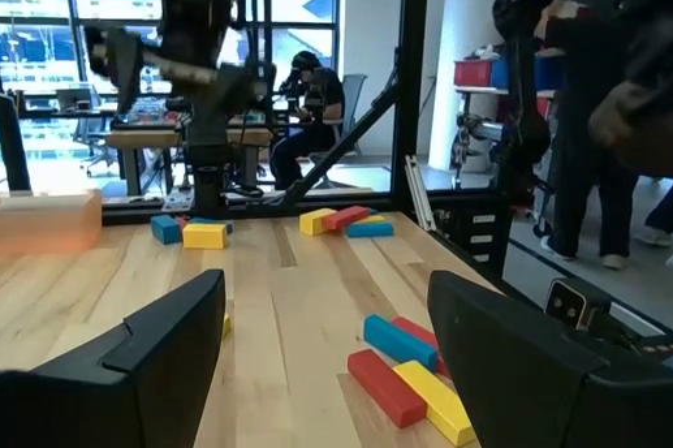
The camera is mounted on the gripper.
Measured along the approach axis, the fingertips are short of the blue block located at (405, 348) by 21.2 centimeters.
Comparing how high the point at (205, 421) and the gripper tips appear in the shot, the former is lower.
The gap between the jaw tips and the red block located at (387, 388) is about 25.1 centimeters.
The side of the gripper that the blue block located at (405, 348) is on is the right.
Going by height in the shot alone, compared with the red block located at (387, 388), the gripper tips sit higher.
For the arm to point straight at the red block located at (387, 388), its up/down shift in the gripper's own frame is 17.9 centimeters down.
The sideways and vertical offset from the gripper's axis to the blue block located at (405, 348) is 8.9 centimeters to the right and 17.8 centimeters down.
